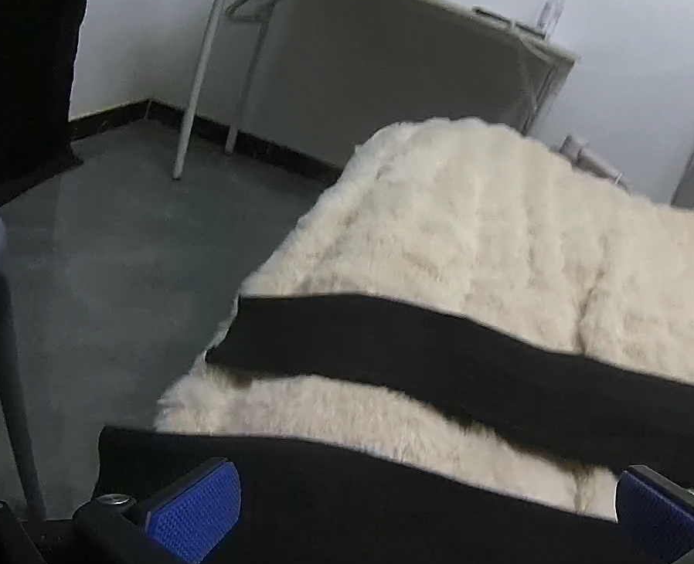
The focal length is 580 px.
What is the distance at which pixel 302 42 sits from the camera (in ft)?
5.991

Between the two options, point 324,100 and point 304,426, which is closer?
point 304,426

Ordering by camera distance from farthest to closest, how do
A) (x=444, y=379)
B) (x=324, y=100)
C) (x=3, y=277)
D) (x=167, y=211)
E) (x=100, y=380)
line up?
1. (x=324, y=100)
2. (x=167, y=211)
3. (x=100, y=380)
4. (x=3, y=277)
5. (x=444, y=379)

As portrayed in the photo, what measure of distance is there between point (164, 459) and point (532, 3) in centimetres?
172.6

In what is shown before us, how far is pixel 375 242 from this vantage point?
46.7cm

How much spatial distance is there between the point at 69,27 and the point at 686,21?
178.5cm

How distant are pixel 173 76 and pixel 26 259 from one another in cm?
108.6

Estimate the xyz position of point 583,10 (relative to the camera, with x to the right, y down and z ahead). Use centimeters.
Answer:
(68.1, -84.3, 152.4)

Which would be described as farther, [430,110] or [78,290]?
[430,110]

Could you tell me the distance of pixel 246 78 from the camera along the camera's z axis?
6.304ft

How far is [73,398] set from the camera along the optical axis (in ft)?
2.978

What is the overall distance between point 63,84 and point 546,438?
5.348ft

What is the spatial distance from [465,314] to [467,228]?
0.154m

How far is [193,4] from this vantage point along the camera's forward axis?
6.146 feet

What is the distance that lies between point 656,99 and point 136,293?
5.118ft

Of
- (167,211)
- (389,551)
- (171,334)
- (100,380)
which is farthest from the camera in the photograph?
(167,211)

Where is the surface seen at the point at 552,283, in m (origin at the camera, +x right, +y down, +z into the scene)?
(0.194, 0.000, 0.529)

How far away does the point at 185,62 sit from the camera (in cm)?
197.8

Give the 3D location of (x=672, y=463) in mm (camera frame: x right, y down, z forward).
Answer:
(216, 119, 331)

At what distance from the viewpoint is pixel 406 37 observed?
172.3 centimetres

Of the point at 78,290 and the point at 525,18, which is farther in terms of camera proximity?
the point at 525,18

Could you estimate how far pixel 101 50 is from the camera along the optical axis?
173.0cm

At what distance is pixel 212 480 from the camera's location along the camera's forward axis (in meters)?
0.121
